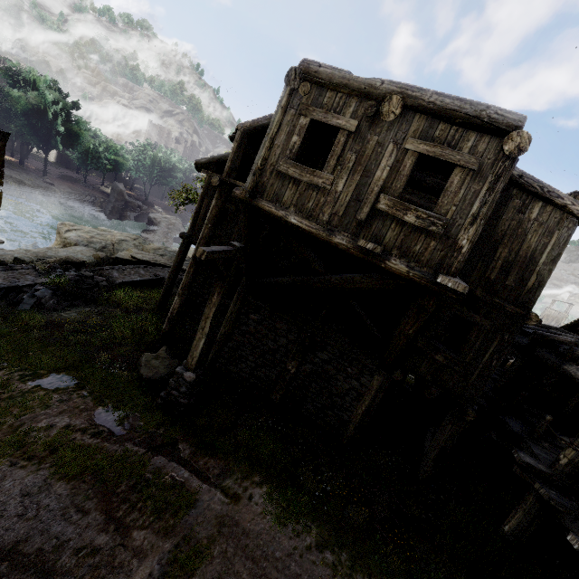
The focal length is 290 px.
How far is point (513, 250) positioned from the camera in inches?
277

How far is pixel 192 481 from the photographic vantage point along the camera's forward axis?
19.0ft

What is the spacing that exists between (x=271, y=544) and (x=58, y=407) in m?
5.36

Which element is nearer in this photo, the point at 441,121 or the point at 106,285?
the point at 441,121

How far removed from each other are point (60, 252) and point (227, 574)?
21385mm

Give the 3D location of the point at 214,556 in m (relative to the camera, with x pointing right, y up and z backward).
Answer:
(-1.23, -4.39, -4.76)

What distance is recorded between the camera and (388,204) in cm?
568

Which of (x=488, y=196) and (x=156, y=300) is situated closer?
(x=488, y=196)

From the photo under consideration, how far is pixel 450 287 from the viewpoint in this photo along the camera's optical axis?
4.86 metres

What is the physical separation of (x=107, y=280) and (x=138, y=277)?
1967 millimetres

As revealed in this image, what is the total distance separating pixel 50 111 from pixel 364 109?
162 feet

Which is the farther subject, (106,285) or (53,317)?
(106,285)

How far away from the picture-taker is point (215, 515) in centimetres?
536

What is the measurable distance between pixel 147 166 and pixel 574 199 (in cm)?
6674

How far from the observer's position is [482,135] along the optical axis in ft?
17.0

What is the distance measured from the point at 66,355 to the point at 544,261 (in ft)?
40.8

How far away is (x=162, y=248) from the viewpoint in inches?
1029

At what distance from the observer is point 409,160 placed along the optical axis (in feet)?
18.2

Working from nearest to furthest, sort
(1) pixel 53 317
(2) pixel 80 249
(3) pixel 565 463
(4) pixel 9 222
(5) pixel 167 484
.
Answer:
(5) pixel 167 484 < (3) pixel 565 463 < (1) pixel 53 317 < (2) pixel 80 249 < (4) pixel 9 222

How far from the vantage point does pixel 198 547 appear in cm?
480

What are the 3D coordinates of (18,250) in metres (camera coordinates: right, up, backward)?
(-16.10, 2.34, -17.20)

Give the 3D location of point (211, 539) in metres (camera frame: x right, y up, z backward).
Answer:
(-1.34, -4.29, -4.97)

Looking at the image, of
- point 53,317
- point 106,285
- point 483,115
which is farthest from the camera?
point 106,285
